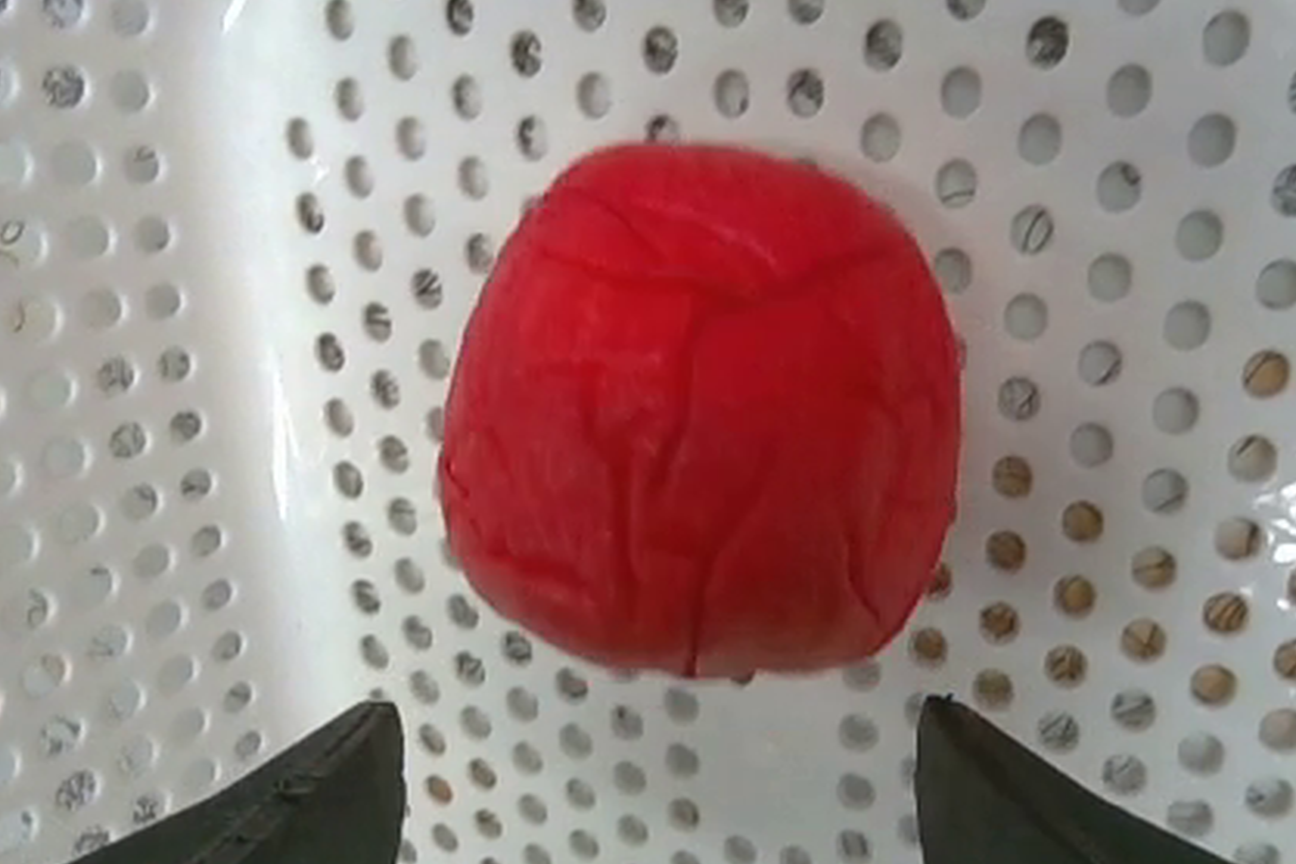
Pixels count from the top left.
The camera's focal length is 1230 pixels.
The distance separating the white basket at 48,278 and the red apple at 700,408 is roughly 11.6 centimetres.
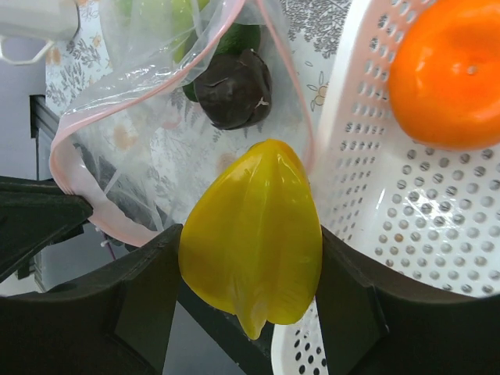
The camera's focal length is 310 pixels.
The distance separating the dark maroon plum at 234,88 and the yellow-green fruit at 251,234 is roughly 13.9 centimetres.
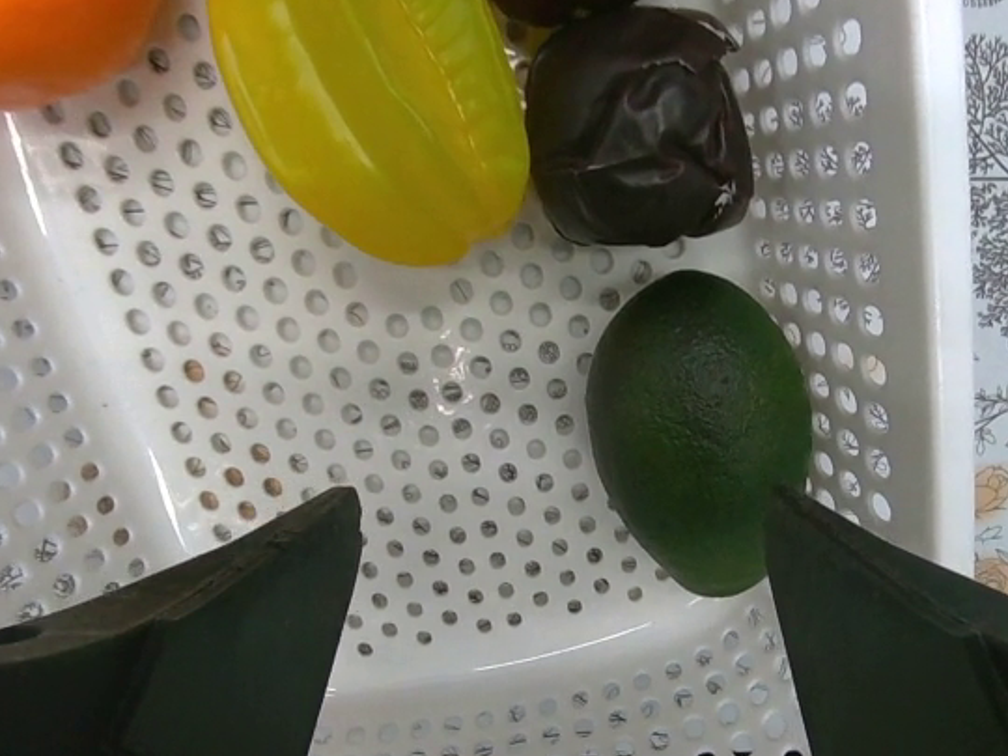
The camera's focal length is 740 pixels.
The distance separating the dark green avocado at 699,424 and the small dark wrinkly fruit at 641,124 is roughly 6.9 centimetres.
